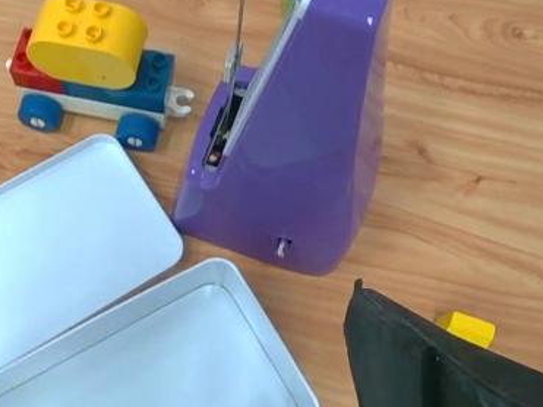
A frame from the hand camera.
Depth estimate for the spot at pixel <416, 275>, please. [m] Use a full sentence.
=> The depth at the spot at pixel <416, 275> is 0.397 metres.
Which is further off, the spot at pixel <19, 232> or the spot at pixel <388, 142>? Use a full sentence.
=> When the spot at pixel <19, 232> and the spot at pixel <388, 142> are compared by camera distance, the farther is the spot at pixel <388, 142>.
I need to know: is the white tray seen at <154, 401> nearer the camera than the spot at pixel <458, 73> is?
=> Yes.
What is the distance between the camera and the spot at pixel <2, 214>? [m] Use a full sentence.
=> The depth at the spot at pixel <2, 214> is 0.368 metres.
Report the depth value at the spot at pixel <69, 226>. [m] Use a full sentence.
=> From the lens, the spot at pixel <69, 226> is about 0.372 metres away.
How far back from the lens is the spot at pixel <240, 347>? [m] Use a full sentence.
=> From where the picture was taken, the spot at pixel <240, 347> is about 0.363 metres away.
If you stretched a string from the white tray seen at <154, 401> straight to the spot at pixel <240, 347>, how long would it be? [m] Use a full sentence.
=> The estimated distance from the spot at pixel <240, 347> to the white tray seen at <154, 401> is 0.058 metres.
